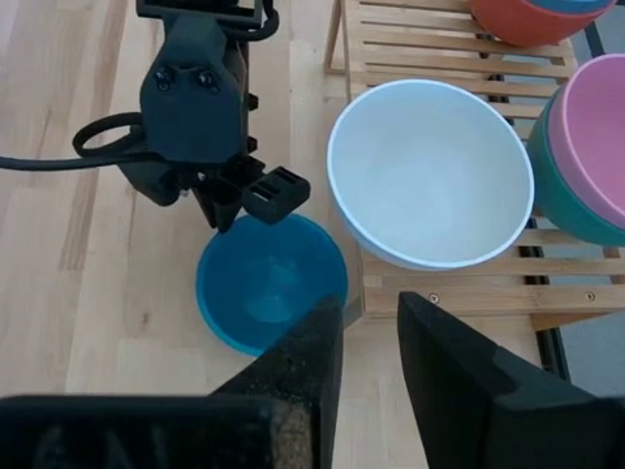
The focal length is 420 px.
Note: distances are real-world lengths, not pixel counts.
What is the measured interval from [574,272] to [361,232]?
211 mm

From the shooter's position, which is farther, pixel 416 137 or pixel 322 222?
pixel 322 222

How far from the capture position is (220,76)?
245 mm

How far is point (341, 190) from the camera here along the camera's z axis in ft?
0.983

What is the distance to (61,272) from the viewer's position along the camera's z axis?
48.0cm

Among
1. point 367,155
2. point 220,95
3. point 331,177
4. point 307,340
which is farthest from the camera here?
point 367,155

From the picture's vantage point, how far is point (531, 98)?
42.4 centimetres

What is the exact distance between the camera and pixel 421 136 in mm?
339

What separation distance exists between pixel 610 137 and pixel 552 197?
0.102 metres

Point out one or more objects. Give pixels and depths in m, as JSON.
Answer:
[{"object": "white bowl", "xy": [430, 170], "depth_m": 0.345}, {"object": "shelf", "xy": [417, 39], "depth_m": 0.434}]

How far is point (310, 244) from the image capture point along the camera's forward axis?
463mm

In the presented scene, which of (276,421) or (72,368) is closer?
(276,421)

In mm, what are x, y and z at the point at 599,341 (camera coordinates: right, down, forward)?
(990, 370, 1400)

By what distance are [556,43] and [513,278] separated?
23.9cm

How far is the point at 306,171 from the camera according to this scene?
557 mm

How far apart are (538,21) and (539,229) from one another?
0.625 feet

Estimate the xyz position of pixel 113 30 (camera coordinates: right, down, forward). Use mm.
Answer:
(-281, -289, 607)

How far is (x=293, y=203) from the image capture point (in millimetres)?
361
